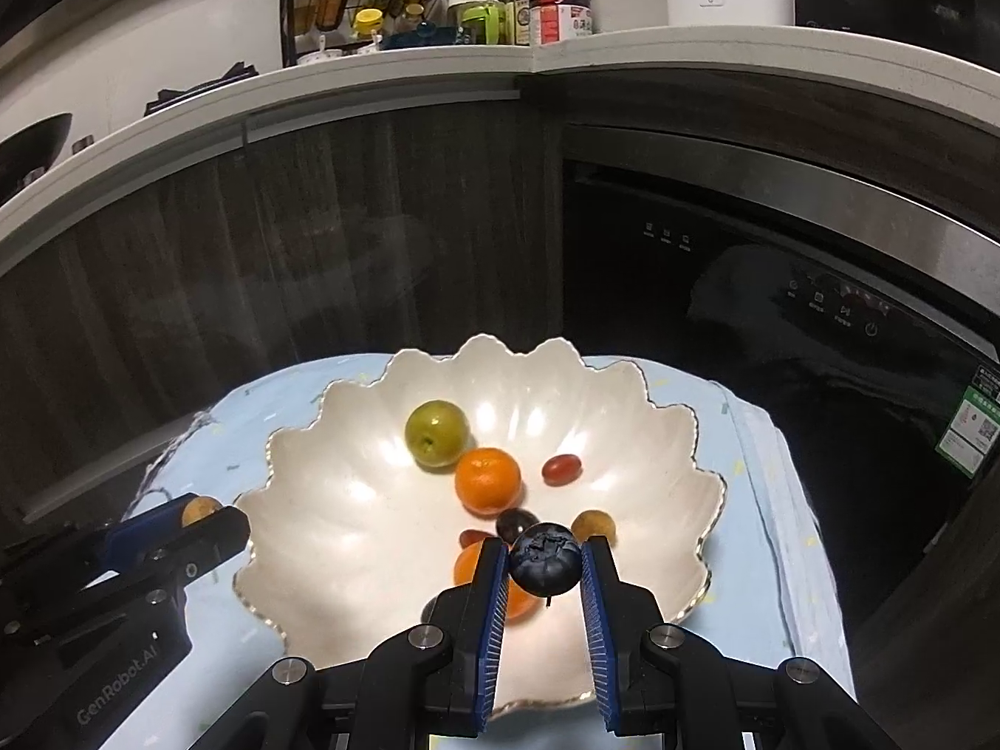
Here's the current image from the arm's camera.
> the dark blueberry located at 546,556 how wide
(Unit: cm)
about 1.9 centimeters
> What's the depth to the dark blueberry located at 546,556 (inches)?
about 4.3 inches
